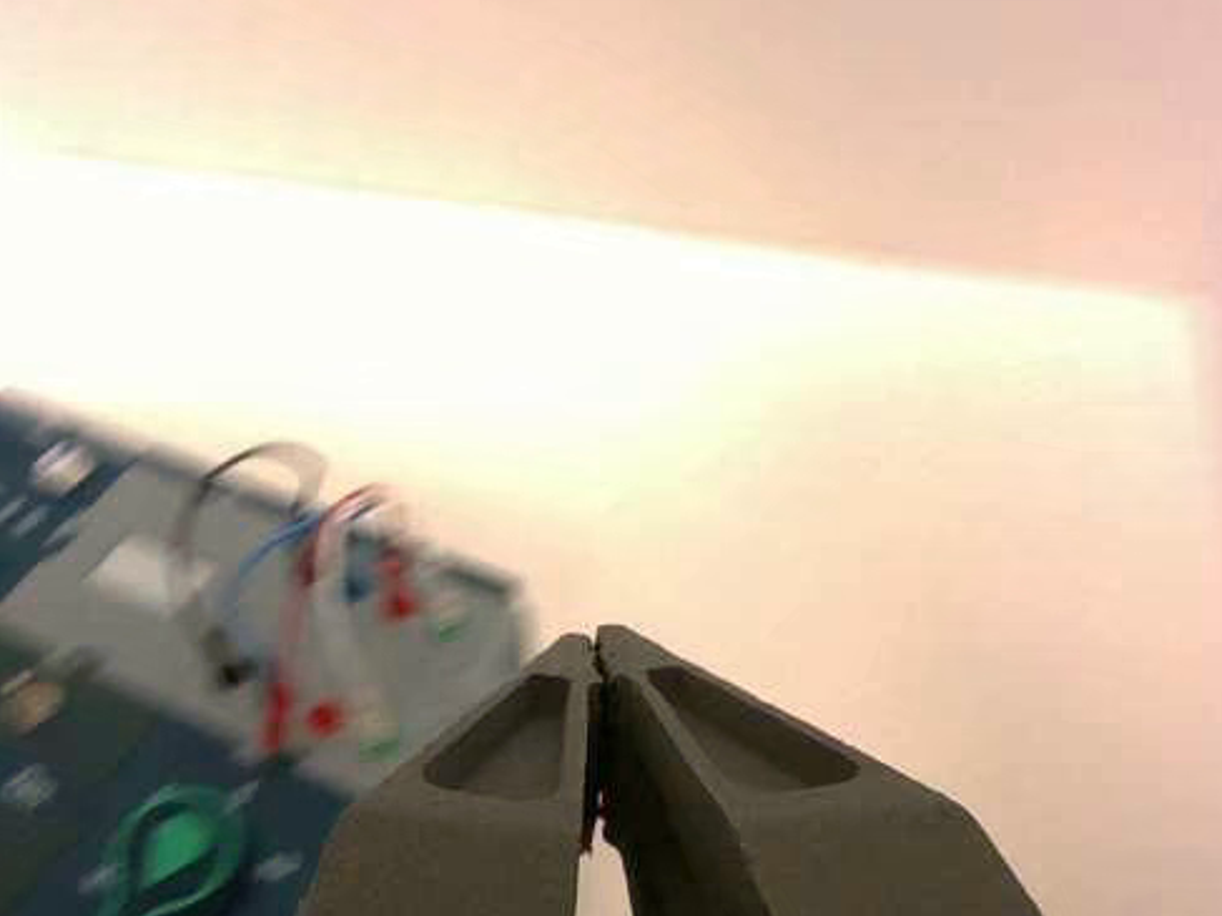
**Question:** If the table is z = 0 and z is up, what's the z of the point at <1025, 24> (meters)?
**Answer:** 0.167 m

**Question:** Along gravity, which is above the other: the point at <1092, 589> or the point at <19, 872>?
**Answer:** the point at <19, 872>

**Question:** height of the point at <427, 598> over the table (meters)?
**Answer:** 0.087 m

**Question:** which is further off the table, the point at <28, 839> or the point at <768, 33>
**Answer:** the point at <768, 33>

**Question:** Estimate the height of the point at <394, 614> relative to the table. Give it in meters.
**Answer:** 0.086 m

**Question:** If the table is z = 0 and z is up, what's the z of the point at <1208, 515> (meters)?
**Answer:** 0.000 m

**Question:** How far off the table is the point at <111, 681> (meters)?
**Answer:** 0.084 m

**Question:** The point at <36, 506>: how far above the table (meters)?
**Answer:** 0.086 m

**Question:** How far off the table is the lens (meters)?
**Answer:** 0.446 m

